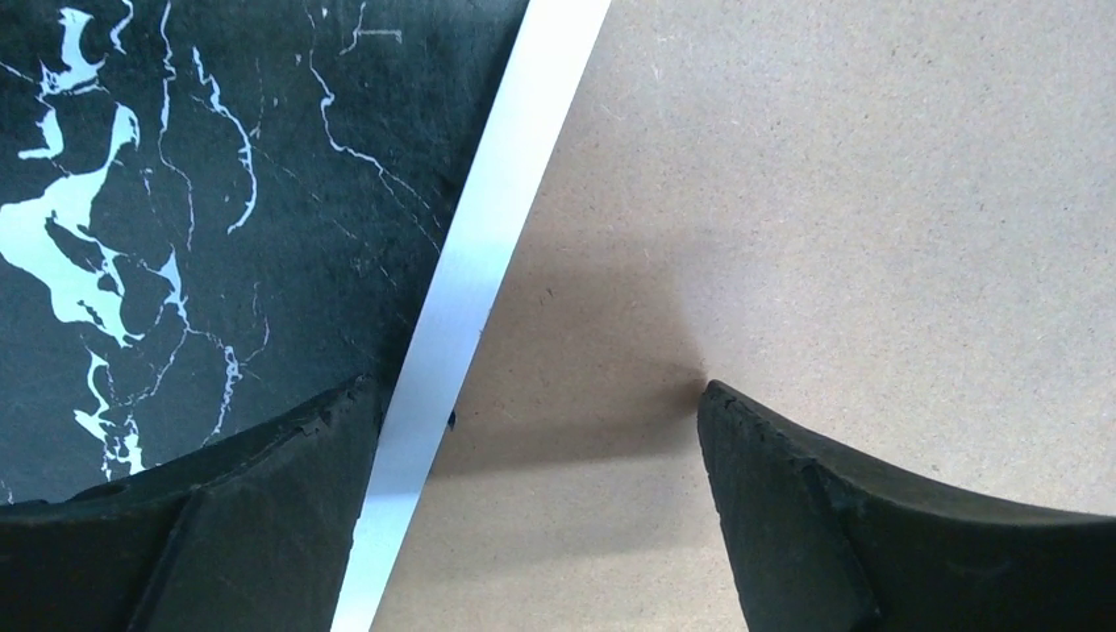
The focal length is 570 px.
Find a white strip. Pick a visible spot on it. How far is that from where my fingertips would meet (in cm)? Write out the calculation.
Where the fingertips would meet: at (538, 389), depth ~ 14.9 cm
White strip: at (559, 26), depth ~ 12.6 cm
Ahead = object depth - fingertip depth = 12.6 - 14.9 = -2.3 cm
Right of the fingertips ~ 0.5 cm
Down from the fingertips ~ -8.3 cm
Straight-line distance = sqrt(ahead**2 + right**2 + down**2) = sqrt((-2.3)**2 + 0.5**2 + (-8.3)**2) = 8.6 cm
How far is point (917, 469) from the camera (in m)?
0.18
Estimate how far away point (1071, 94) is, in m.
0.14
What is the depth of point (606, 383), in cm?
15.9
